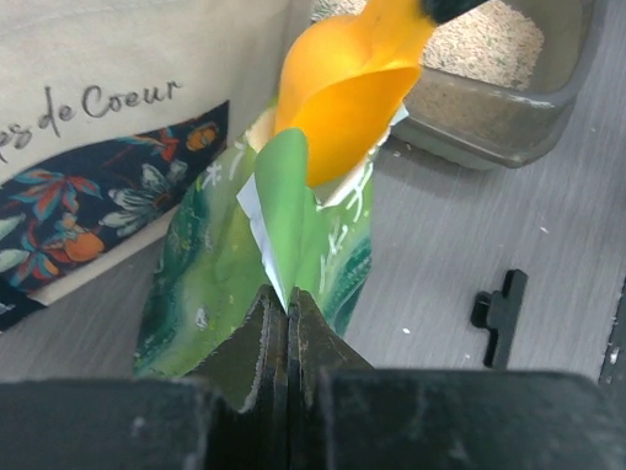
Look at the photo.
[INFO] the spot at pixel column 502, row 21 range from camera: 21.8 in
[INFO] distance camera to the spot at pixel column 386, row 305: 17.6 in
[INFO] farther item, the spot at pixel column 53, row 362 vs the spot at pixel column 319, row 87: the spot at pixel column 53, row 362
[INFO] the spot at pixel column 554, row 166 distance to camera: 20.6 in
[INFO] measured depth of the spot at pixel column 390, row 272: 18.0 in
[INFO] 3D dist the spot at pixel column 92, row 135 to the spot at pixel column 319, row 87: 6.2 in
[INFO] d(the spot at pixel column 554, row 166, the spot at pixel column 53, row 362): 20.5 in
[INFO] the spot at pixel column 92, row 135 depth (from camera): 10.9 in
